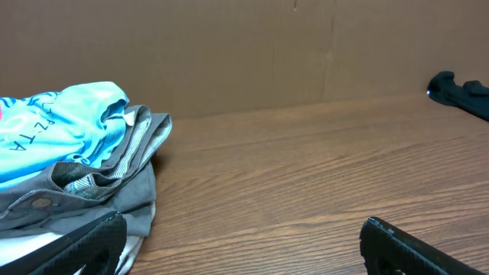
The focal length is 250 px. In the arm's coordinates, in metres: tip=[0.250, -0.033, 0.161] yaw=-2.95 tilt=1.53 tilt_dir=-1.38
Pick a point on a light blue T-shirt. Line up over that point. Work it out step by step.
Light blue T-shirt: at (63, 126)
Going straight down, the gripper lands: below the picture
Offset right in the picture ≈ -0.239 m
Offset up in the picture ≈ 0.224 m
Picture right, in the arm's axes = (cos(yaw), sin(yaw)) = (cos(-2.95), sin(-2.95)) = (-0.982, -0.190)
Picture up, in the arm's axes = (-sin(yaw), cos(yaw)) = (0.190, -0.982)
Move = offset right · picture right + offset up · picture up = -0.239 · (-0.982, -0.190) + 0.224 · (0.190, -0.982) = (0.277, -0.175) m
Goal = tip + move = (0.250, -0.033) + (0.277, -0.175) = (0.527, -0.208) m
Length of the move = √(0.277² + (-0.175)²) = 0.328 m
Lined up to begin with (within 0.02 m)? 0.328 ≥ 0.02, so no
